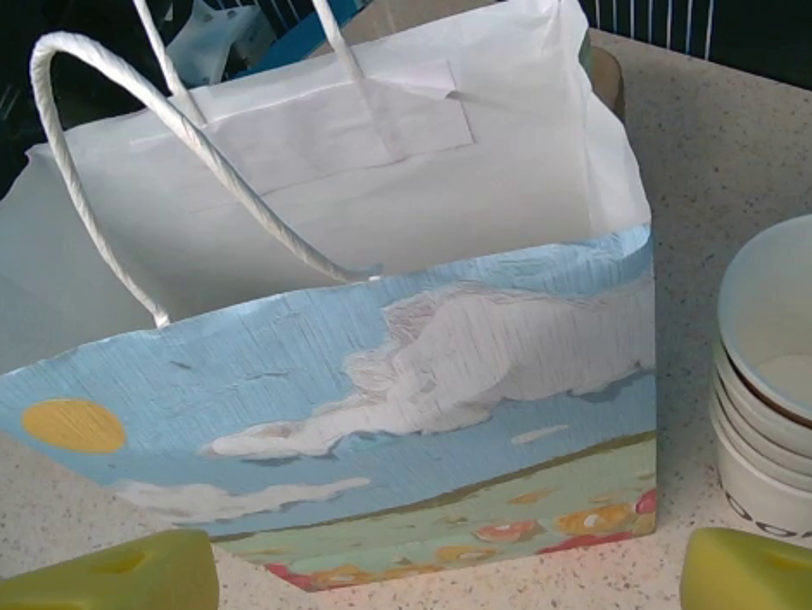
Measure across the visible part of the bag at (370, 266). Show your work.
True span ≈ 24.0 cm
Edge pixels: (31, 150), (653, 364)
Apparent span = √((653 - 31)² + (364 - 150)²) = 658 px
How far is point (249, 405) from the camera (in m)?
0.210
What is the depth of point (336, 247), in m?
0.323
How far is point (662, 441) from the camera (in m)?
0.404
